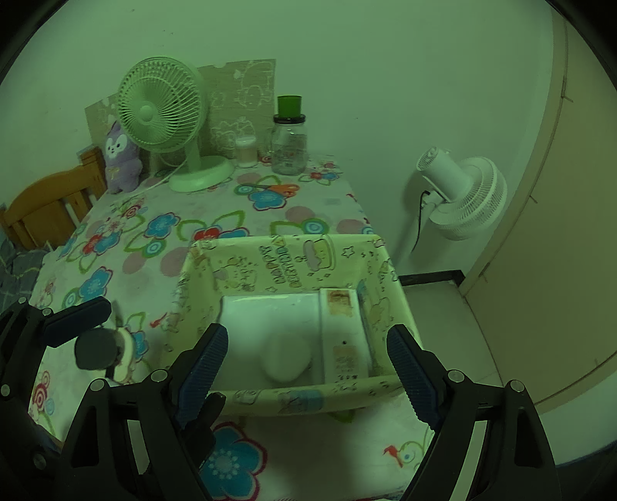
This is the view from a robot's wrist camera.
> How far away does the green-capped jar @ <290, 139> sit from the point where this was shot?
Approx. 46.8 cm.
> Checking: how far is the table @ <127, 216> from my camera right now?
Approx. 42.2 cm.
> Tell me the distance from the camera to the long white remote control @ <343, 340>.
Approx. 23.5 cm.
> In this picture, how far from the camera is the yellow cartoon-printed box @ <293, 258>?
Approx. 24.7 cm.
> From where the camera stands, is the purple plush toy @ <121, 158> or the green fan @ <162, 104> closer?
The green fan.
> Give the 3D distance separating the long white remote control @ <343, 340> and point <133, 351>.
Approx. 25.7 cm.
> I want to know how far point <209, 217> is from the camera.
Approx. 41.4 cm.
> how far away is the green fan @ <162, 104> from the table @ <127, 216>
Approx. 26.6 cm.
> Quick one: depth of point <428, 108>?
Approx. 53.2 cm.
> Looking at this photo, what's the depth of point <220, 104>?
Approx. 49.1 cm.
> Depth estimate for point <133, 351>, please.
Approx. 22.3 cm.
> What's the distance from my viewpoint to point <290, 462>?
Approx. 16.8 cm.
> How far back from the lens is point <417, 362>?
Approx. 8.0 cm.
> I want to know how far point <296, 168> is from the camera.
Approx. 51.9 cm.
